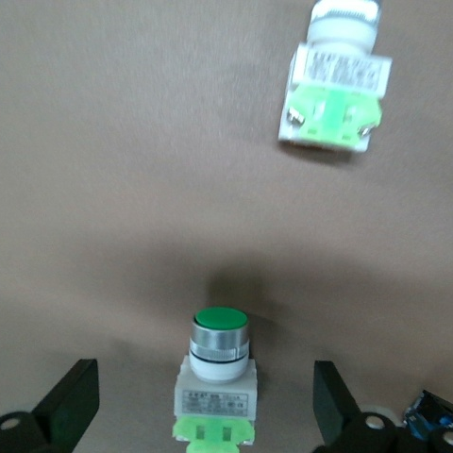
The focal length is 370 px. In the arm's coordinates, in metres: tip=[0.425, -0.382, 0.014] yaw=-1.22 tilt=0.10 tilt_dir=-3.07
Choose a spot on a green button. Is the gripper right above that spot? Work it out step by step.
Green button: at (218, 318)
Spot straight below the gripper: (207, 368)
Gap right in the image ≈ 0.005 m
Gap up in the image ≈ 0.020 m
Image right, in the arm's axes = (cos(yaw), sin(yaw)) = (cos(-1.22), sin(-1.22)) = (0.344, -0.939)
Image up, in the arm's axes = (-sin(yaw), cos(yaw)) = (0.939, 0.344)
Move = gap right × image right + gap up × image up = 0.005 × (0.344, -0.939) + 0.020 × (0.939, 0.344) = (0.020, 0.002) m
Target = tip + move = (0.425, -0.382) + (0.020, 0.002) = (0.445, -0.380) m
Length of the move = √(0.020² + 0.002²) = 0.02010 m
Lined up (within 0.02 m)? 0.02010 ≥ 0.02, so no
